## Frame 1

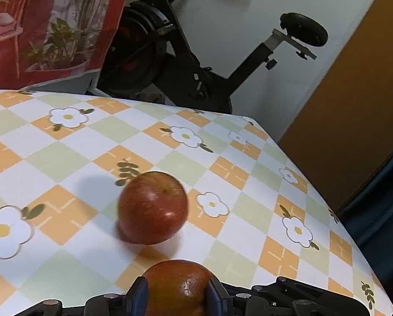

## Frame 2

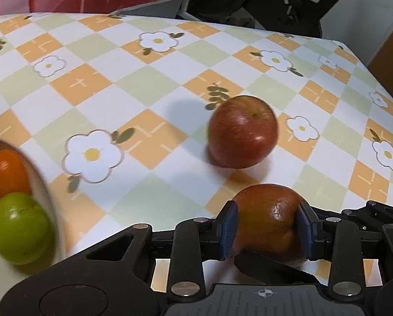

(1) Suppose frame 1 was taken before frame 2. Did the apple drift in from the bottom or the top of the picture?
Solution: The bottom
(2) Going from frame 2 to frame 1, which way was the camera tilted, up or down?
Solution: Up
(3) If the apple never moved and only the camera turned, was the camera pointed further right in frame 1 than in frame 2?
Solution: Yes
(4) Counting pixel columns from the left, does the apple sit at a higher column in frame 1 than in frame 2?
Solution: No
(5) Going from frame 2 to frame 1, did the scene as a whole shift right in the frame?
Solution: No
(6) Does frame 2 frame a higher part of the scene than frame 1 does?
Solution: No
